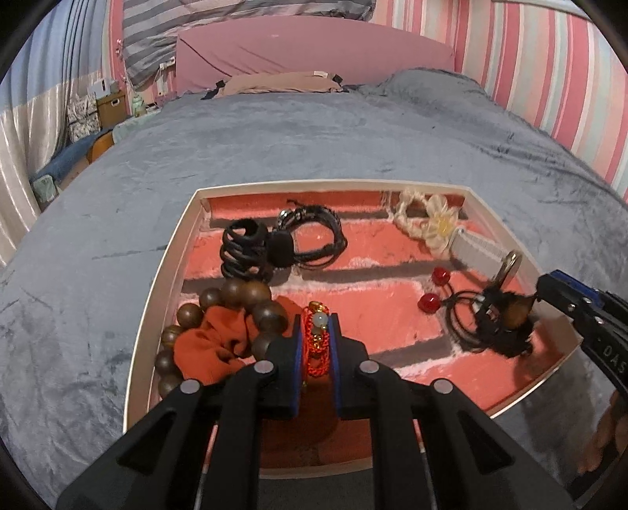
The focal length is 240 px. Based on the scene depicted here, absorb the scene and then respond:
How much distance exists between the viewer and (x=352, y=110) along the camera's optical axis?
690 mm

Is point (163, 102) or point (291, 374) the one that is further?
point (163, 102)

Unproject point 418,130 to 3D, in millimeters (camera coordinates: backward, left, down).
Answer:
(-592, -305, -374)

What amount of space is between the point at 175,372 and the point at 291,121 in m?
0.58

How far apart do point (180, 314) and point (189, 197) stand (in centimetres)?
19.2

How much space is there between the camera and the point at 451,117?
2.355 feet

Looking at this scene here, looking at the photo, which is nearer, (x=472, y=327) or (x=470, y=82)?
(x=472, y=327)

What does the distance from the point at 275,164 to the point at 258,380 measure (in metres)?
0.33

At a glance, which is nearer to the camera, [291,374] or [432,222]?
[291,374]

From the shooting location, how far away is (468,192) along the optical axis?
262mm

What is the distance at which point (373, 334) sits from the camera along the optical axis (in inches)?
6.18

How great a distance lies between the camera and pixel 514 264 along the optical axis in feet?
0.53

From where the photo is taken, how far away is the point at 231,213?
244 mm

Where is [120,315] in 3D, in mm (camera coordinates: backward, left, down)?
(-149, 163, 48)

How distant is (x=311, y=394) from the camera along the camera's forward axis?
12.5 centimetres

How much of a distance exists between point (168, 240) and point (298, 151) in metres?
0.27

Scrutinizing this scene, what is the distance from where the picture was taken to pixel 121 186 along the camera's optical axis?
1.011 feet

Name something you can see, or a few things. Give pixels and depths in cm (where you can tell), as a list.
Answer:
- red-bead hair tie [429,303]
- cream-rimmed tray [165,274]: 15.2 cm
- brown wooden bead bracelet [235,294]
- red cord bracelet [316,345]
- orange scrunchie [207,348]: 10.6 cm
- black cord bracelet [314,235]
